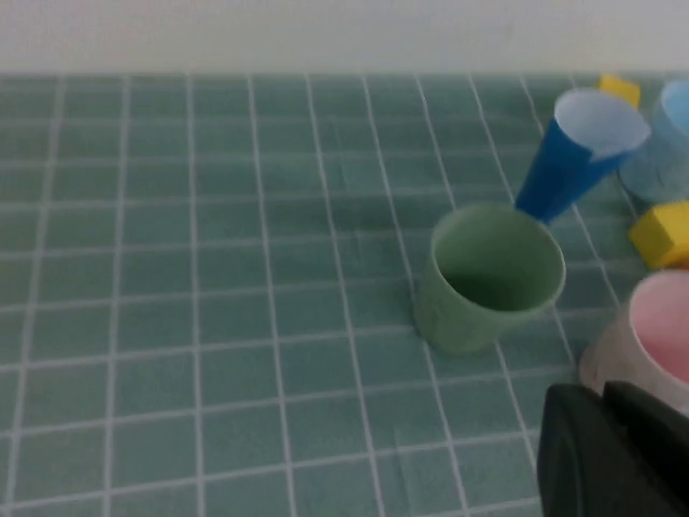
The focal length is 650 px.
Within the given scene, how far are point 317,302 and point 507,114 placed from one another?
10.22 inches

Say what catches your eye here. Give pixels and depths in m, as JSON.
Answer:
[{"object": "green cup", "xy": [490, 283], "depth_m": 0.429}]

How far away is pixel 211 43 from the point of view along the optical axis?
52.1cm

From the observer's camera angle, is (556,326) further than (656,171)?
No

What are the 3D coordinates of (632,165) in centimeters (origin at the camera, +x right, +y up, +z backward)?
(22.3, 7.8, -51.8)

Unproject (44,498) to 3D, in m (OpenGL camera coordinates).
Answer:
(-0.158, -0.122, -0.345)

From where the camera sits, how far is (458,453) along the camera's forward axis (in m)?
0.39

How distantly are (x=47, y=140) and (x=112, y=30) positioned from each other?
0.10 metres

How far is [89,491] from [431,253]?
0.22 metres

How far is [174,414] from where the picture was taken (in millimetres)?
379

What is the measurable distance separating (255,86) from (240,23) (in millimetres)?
53

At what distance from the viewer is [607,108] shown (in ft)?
1.33

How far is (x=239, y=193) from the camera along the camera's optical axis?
1.564ft

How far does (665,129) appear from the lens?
0.47 m

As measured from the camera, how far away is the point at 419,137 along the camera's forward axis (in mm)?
537

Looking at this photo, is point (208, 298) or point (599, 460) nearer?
point (599, 460)

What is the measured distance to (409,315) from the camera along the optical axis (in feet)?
1.44

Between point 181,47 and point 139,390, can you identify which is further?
point 181,47
